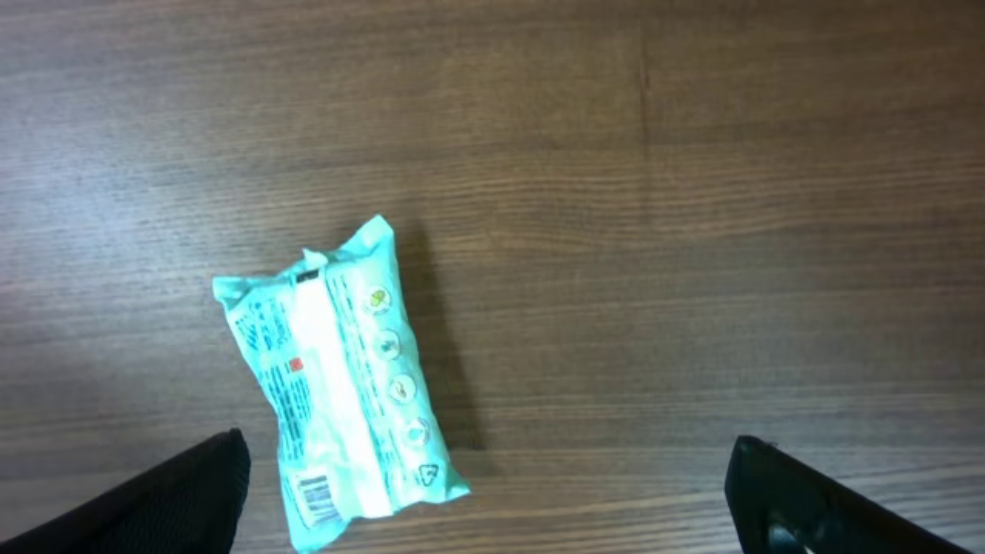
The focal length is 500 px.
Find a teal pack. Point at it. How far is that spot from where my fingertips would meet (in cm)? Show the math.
Where the fingertips would meet: pixel (486, 459), depth ≈ 9.5 cm
Teal pack: pixel (316, 317), depth ≈ 20.5 cm
Forward = object depth - fingertip depth = 20.5 - 9.5 = 11.0 cm
Right of the fingertips ≈ -7.0 cm
Down from the fingertips ≈ -1.7 cm
Distance = √(forward² + right² + down²) = √(11.0² + (-7.0)² + (-1.7)²) = 13.1 cm
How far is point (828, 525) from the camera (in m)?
0.07
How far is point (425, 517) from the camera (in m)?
0.23
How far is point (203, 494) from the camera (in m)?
0.08
